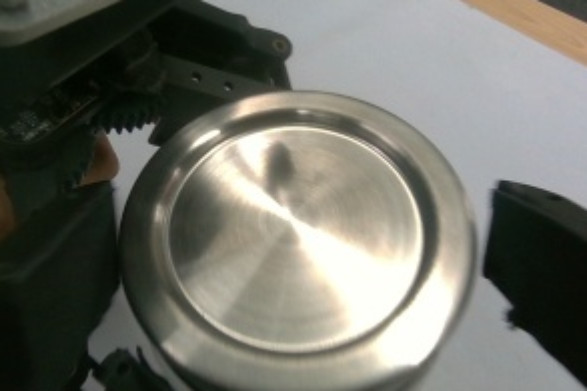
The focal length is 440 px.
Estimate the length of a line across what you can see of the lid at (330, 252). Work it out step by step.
Physical span ≈ 6.3 cm
Endpoints: (123, 252), (473, 252)
Apparent span = 473 - 123 = 350 px
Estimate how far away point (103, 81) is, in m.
0.110
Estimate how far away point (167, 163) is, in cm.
8.8
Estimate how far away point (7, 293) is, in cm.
5.6
